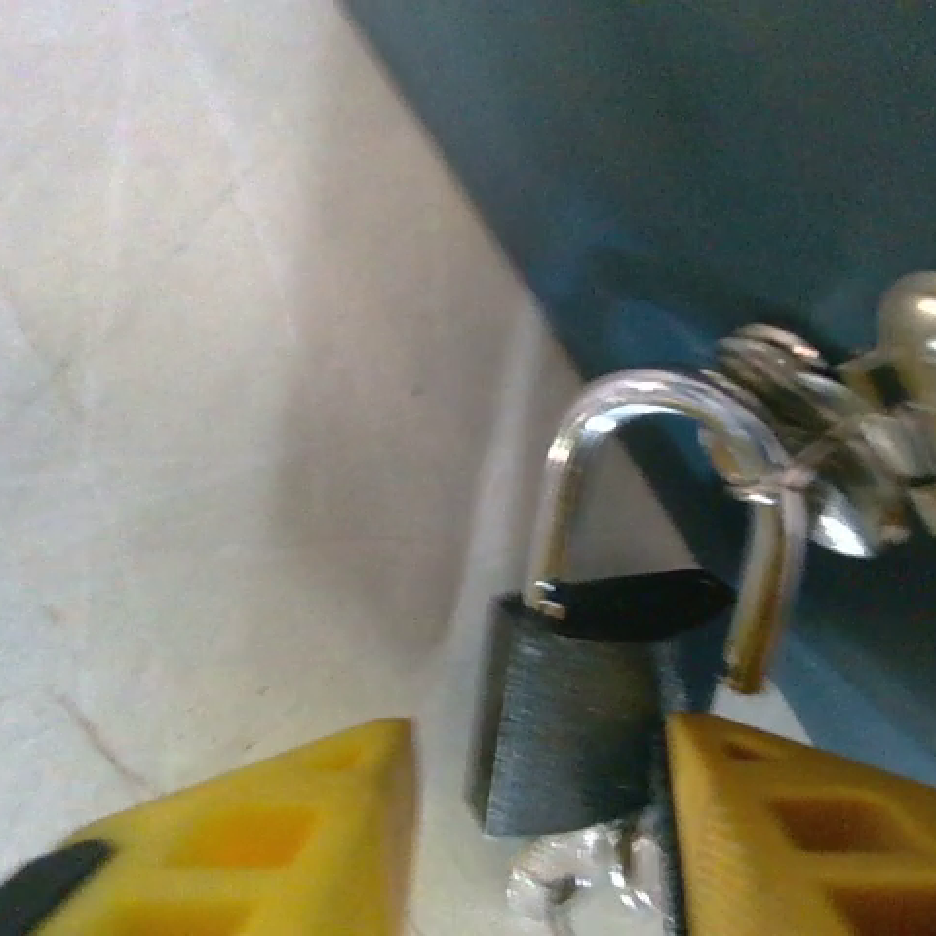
fingertip-to-small grey metal padlock at (576, 734) displacement (cm; count right and down and forward as positive): [+0.4, -0.6, -0.2]
required vertical gripper shift to the key at (585, 870), wrist frame (cm; use signs: + is down): +2.5
the key at (585, 870) left/right from fingers (cm; count right as positive): +0.7
